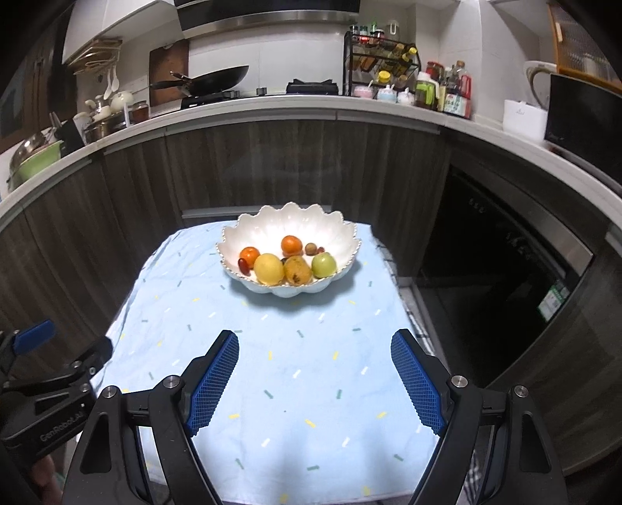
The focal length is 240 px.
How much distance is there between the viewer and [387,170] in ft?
2.457

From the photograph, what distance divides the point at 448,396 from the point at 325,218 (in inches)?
20.32

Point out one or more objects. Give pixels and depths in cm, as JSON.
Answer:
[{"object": "brownish pear", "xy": [297, 270], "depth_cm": 42.8}, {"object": "yellow round fruit", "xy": [268, 268], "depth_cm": 41.9}, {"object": "dark oven", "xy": [505, 272], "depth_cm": 45.7}, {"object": "white scalloped bowl", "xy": [253, 233], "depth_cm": 54.4}, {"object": "light blue cloth", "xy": [303, 369], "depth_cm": 32.2}, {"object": "green apple", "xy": [324, 265], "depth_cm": 44.2}]

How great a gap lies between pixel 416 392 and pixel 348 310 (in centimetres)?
32.7

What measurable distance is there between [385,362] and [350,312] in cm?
11.1

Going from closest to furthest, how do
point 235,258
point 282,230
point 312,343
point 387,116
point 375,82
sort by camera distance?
1. point 312,343
2. point 235,258
3. point 282,230
4. point 387,116
5. point 375,82

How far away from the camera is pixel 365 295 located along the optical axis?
433mm

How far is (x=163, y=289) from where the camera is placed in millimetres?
429

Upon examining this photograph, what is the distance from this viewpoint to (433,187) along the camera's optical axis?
2.554ft

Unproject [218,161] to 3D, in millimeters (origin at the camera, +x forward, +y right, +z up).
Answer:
(714, -327, 363)

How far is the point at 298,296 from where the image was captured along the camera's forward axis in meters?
0.436

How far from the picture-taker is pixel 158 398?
0.197ft

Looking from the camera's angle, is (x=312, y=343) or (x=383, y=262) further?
(x=383, y=262)

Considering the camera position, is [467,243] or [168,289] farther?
[467,243]

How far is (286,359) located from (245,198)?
64.7cm

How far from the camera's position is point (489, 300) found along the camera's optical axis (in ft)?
1.726

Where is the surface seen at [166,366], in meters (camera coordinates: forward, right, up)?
(0.301, -0.231, -0.155)

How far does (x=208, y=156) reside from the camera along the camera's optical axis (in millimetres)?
698
